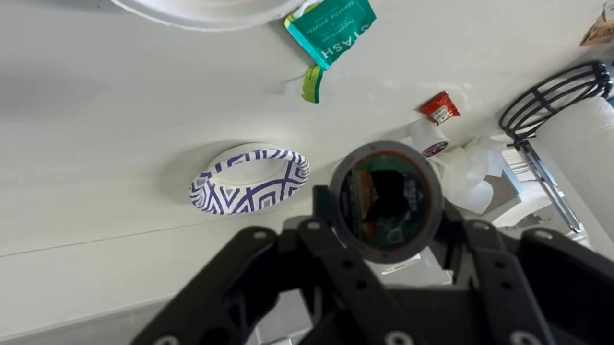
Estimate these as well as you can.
Operator: Along the viewing direction, how far away is the spot at pixel (471,304)? Roughly is fine. Reply in plain English.
Robot: Estimated at 4 in.
Operator: Does the spot at pixel (62,227) fall at a range of less than 30 in from the camera? (Y/N)
Robot: Y.
Operator: Could you work out the distance between the spot at pixel (512,178) and the spot at pixel (471,304)? Roughly is fine. Reply in plain English.
Robot: Best guess: 23 in.
Operator: The spot at pixel (512,178) or the spot at pixel (572,72), which one's closer? Reply in plain English.
Robot: The spot at pixel (572,72) is the nearer one.
